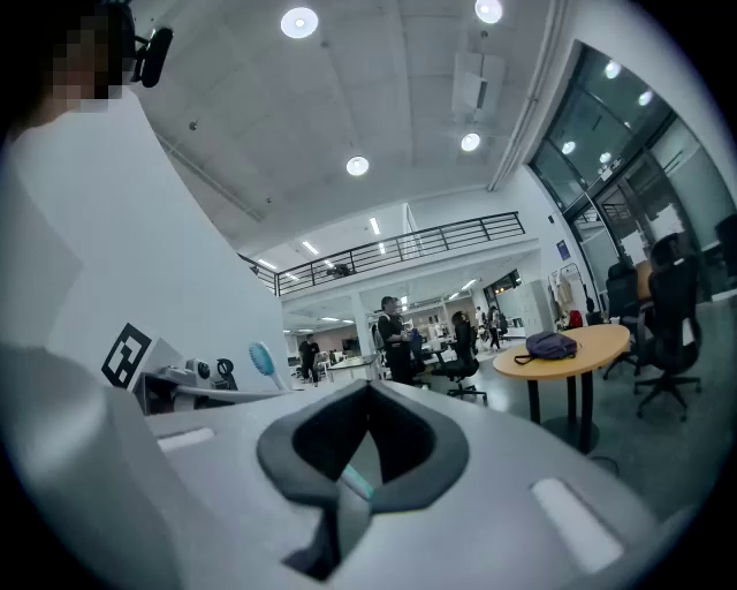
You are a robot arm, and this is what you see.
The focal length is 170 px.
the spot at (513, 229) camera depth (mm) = 4178
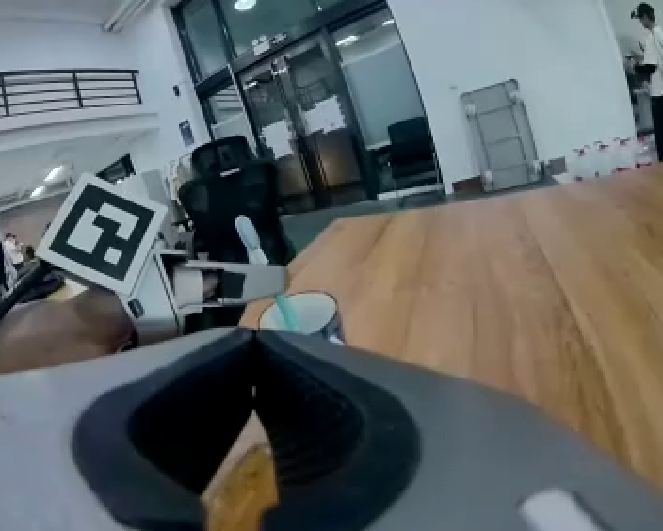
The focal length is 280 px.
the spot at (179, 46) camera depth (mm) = 3637
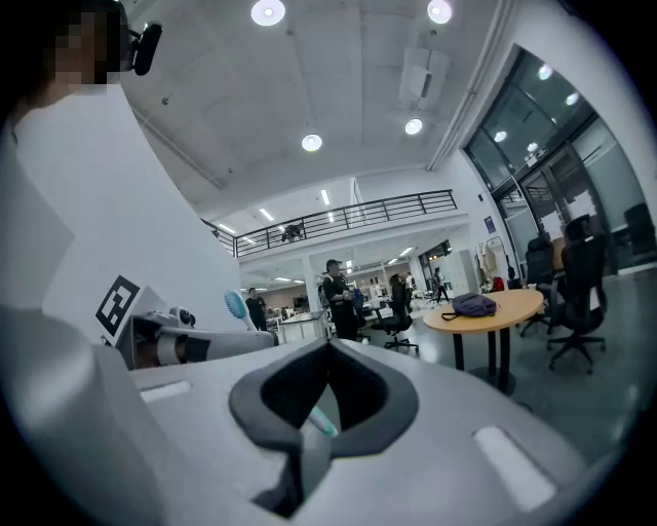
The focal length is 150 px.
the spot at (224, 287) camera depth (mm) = 2048
